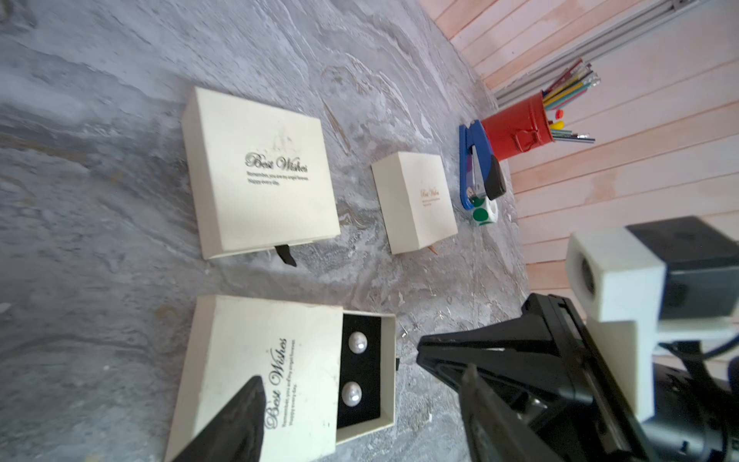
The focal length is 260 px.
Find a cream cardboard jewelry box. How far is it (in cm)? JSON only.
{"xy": [258, 162], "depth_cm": 14.5}
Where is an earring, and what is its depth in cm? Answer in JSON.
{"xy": [358, 339], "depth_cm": 18.6}
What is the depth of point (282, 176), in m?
0.155
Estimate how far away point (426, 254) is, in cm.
31.8
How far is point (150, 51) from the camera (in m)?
0.148
